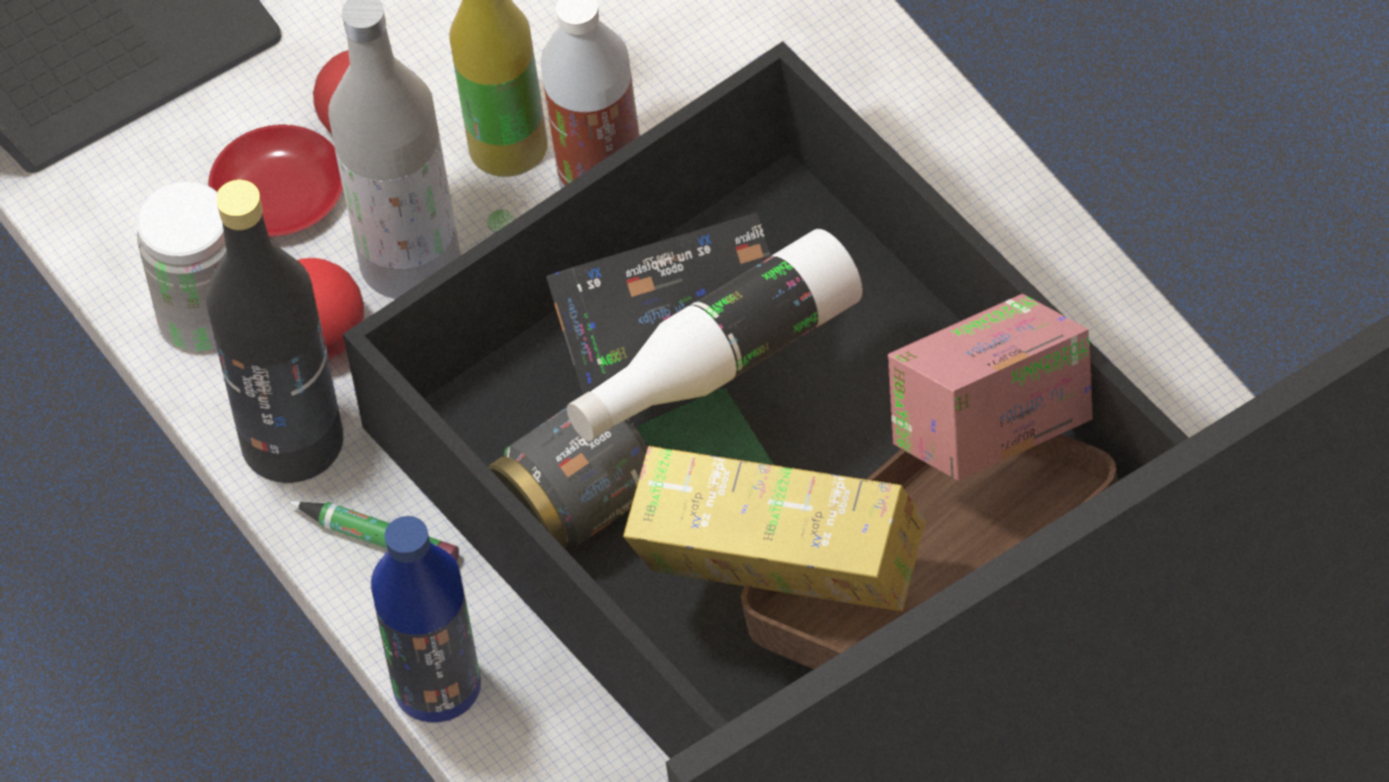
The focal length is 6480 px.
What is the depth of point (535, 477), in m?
4.583
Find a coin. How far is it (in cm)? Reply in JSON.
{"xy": [499, 219], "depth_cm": 481.2}
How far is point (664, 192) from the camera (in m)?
4.749
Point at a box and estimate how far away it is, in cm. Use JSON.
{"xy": [990, 386], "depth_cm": 450.3}
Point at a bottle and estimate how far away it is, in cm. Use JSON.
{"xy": [390, 160], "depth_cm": 463.6}
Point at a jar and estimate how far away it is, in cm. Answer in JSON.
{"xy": [181, 259], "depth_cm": 466.9}
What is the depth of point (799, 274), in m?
4.590
